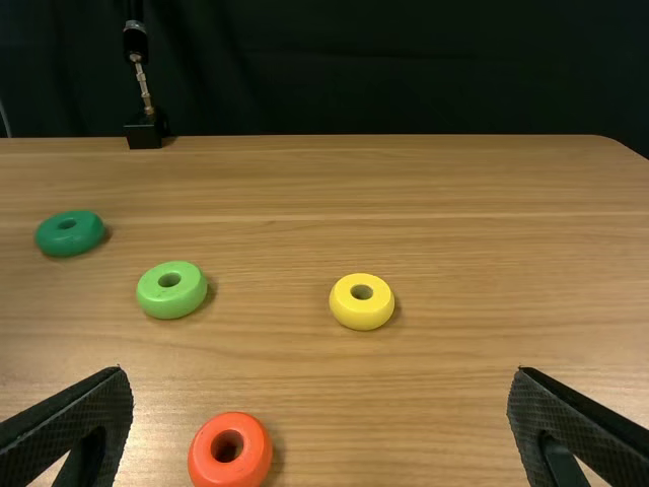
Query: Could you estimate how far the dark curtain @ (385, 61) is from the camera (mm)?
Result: 640 mm.
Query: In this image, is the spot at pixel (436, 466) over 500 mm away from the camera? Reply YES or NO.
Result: NO.
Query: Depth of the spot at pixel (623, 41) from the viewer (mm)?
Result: 605 mm.
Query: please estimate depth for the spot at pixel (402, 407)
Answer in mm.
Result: 244 mm.
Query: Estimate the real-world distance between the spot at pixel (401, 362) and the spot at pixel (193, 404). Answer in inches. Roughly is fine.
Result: 5 in.
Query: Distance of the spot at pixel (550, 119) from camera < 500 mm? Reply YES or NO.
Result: NO.
